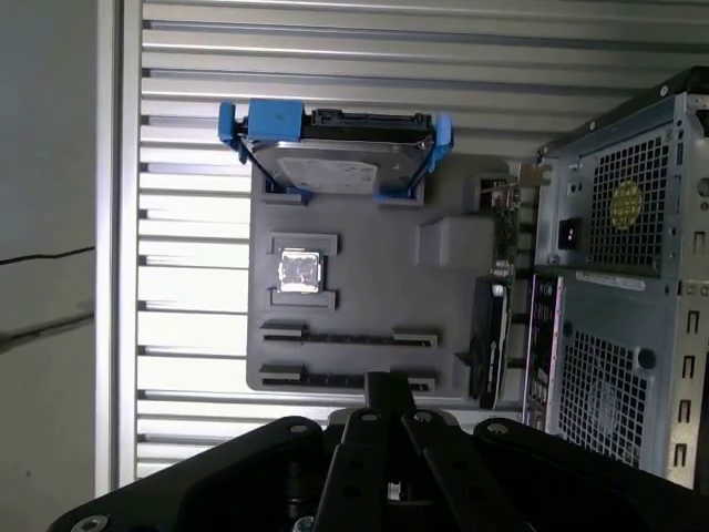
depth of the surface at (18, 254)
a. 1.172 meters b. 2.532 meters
a
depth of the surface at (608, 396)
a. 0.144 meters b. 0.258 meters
b
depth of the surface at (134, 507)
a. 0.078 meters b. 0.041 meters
a
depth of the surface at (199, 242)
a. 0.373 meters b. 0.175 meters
a
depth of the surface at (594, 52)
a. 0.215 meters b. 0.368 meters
b
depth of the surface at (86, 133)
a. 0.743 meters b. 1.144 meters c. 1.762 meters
b
